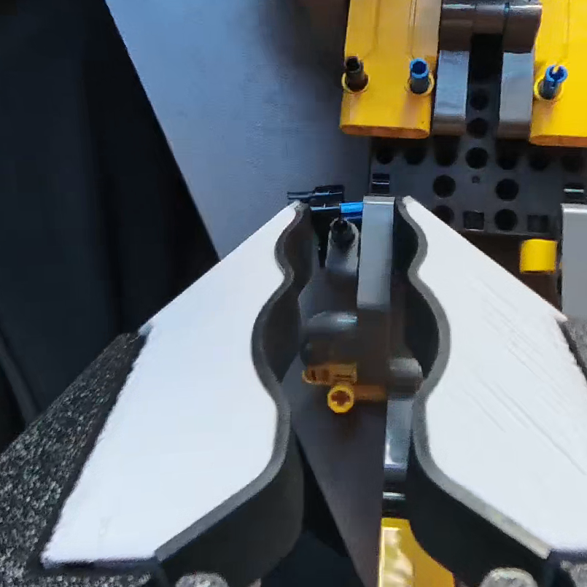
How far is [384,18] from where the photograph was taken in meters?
0.149

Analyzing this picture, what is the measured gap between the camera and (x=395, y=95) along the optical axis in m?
0.145

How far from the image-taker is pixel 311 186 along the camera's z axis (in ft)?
0.589

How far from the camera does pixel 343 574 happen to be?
0.189 meters

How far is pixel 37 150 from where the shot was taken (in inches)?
10.99

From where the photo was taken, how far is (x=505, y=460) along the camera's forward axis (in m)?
0.072

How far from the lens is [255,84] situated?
0.186m

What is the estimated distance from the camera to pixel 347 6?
0.157 m

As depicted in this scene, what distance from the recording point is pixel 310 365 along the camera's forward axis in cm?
15.1
